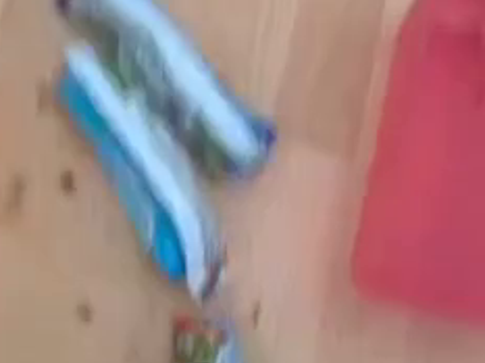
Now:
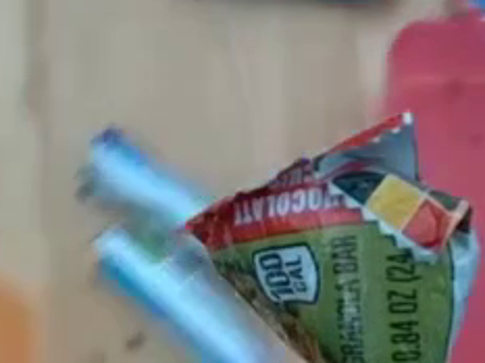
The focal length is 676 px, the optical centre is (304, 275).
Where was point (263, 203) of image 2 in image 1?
moved
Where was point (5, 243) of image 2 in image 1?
out of view
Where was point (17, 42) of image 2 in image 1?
out of view
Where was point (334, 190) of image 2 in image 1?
moved
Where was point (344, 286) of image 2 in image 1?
moved
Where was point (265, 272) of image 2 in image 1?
moved
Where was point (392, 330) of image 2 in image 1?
moved
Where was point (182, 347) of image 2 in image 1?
[122, 204]
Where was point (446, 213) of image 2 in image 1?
moved
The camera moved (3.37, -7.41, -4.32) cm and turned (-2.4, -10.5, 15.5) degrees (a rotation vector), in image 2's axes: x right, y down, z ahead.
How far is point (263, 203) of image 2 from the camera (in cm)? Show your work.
In image 1: it moved, so can't triangulate
Depth ≈ 8.5 cm
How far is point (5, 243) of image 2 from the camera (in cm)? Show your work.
In image 1: out of view, so can't triangulate
Depth ≈ 39.0 cm
